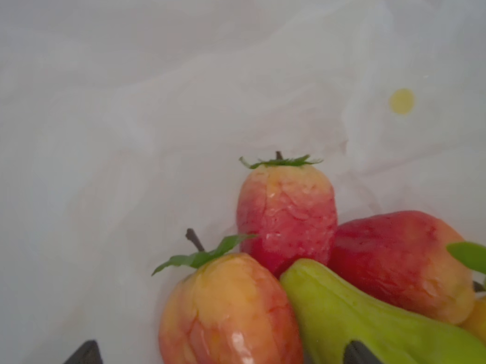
To get closer to the fake fruits, which way should the gripper slide sideways in the camera's view, left or right?
[1] left
[2] right
[2]

Reading the image from its top edge downward, does the peach-toned fruit at pixel (228,342) come before the fake fruits?
[1] yes
[2] no
[2]

If the picture were rotated 90 degrees to the left, would the peach-toned fruit at pixel (228,342) sit above or below the fake fruits?
[1] above
[2] below
[2]

